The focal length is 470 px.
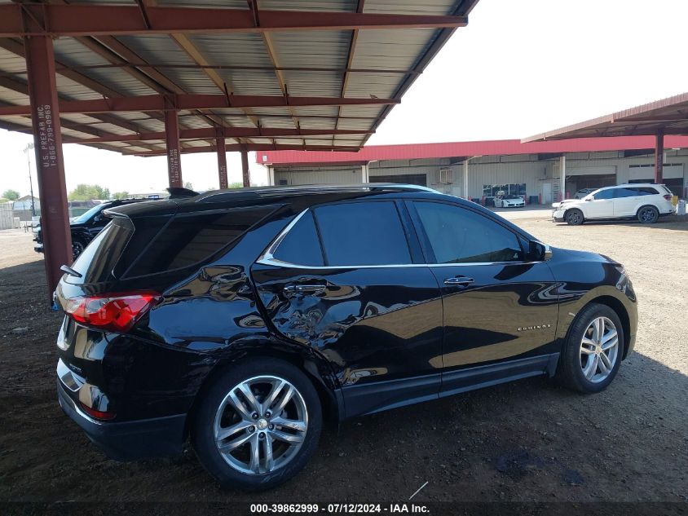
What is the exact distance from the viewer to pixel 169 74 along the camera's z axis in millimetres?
11692

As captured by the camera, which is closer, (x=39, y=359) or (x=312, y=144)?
(x=39, y=359)

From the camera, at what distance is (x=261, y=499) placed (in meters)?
2.81

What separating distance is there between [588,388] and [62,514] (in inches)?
154

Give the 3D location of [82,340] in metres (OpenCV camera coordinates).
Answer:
(-1.47, 0.46, 2.65)

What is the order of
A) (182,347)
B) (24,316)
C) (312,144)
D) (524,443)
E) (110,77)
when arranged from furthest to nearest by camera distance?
(312,144), (110,77), (24,316), (524,443), (182,347)

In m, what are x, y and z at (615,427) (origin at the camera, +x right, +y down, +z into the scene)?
(2.01, 1.26, 3.49)

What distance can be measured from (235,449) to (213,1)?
6984 millimetres

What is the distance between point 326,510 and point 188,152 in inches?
1041

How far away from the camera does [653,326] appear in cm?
579

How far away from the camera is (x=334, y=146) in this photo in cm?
2542

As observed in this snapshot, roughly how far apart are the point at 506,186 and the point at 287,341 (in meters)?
46.4

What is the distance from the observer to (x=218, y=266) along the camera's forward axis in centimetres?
278

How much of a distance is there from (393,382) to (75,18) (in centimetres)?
753

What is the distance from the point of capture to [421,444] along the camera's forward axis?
335cm

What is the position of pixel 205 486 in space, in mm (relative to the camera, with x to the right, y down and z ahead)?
(-864, 1419, 2927)

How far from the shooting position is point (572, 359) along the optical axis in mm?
3904

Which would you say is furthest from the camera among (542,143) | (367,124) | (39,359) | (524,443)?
(542,143)

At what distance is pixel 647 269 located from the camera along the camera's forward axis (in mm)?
9545

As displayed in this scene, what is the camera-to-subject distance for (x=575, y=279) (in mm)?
3908

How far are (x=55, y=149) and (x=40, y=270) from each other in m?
6.67

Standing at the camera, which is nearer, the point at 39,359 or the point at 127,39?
the point at 39,359
